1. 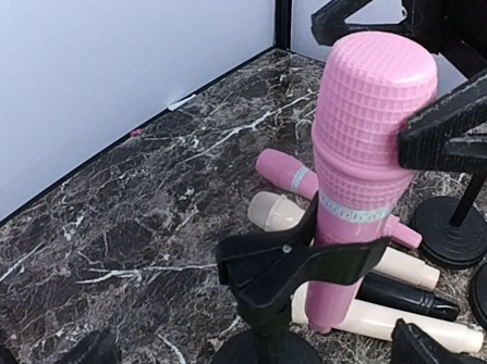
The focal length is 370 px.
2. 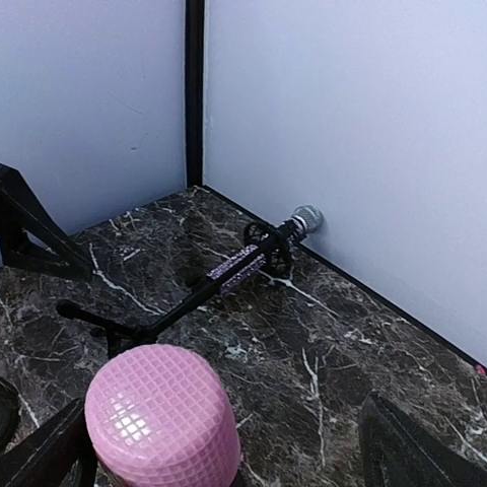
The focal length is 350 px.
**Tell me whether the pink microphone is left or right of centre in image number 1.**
right

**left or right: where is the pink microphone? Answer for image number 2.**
left

